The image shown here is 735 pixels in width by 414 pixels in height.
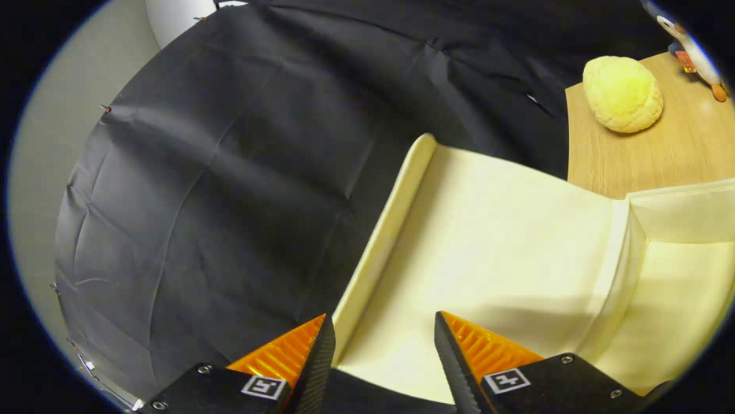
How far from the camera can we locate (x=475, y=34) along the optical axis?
1.790ft

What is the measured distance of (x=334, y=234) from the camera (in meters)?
0.570

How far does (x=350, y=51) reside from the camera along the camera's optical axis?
64.0cm

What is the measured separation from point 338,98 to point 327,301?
57.1 centimetres

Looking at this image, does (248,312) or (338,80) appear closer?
(248,312)

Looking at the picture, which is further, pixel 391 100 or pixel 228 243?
pixel 391 100

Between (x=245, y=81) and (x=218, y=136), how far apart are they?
21.5 cm

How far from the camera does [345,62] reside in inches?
25.33

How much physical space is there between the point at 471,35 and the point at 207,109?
0.815m

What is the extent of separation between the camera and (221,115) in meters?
0.603

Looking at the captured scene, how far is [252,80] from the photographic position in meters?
0.624

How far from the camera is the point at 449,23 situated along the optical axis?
0.538 meters

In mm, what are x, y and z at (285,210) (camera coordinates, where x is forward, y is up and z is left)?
(568, -9, 186)

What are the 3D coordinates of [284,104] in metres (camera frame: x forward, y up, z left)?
(0.618, 0.315, 0.224)

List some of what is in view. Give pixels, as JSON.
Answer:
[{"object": "yellow bun-shaped toy", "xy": [622, 94]}, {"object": "wooden table", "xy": [689, 146]}, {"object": "cream storage box", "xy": [689, 296]}]

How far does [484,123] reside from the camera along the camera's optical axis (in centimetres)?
66.2

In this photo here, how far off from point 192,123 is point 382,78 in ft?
1.890
